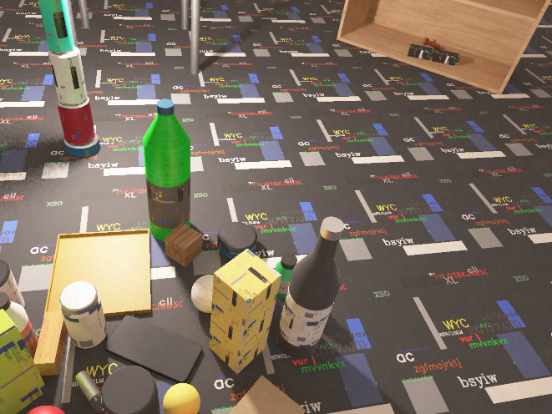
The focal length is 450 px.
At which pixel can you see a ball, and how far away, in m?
(181,401), 0.651 m

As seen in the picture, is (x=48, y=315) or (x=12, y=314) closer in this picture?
(x=12, y=314)

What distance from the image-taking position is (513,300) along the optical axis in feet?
3.151

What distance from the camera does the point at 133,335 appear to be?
767 mm

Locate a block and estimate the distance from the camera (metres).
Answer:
(184,244), 0.875 metres

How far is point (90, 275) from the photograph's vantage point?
0.850 metres

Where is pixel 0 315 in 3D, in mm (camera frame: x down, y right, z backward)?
(144, -365, -567)

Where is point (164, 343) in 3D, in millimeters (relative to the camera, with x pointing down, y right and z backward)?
(238, -196, -765)

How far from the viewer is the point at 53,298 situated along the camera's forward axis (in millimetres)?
802

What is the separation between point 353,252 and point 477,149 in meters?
0.635

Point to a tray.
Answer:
[105, 269]

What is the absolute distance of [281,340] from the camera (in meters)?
0.785

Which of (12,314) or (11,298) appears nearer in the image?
(12,314)

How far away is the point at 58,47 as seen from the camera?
92.6cm

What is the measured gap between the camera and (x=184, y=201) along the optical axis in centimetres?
89.3

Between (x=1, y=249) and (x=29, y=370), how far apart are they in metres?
0.348

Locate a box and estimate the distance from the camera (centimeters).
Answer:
[242, 309], 63.1 centimeters

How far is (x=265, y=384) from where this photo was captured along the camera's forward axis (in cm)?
68.6

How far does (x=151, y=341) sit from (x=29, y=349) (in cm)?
19.2

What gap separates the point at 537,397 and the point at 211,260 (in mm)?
638
